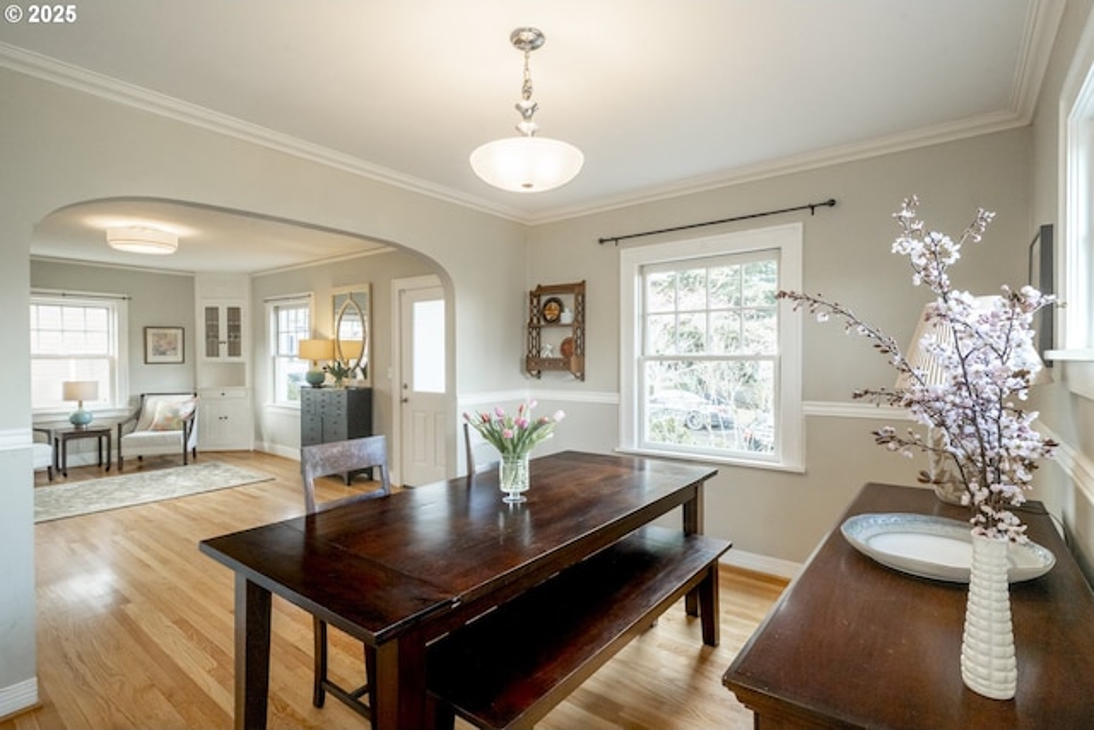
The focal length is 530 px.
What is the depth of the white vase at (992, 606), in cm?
79.1
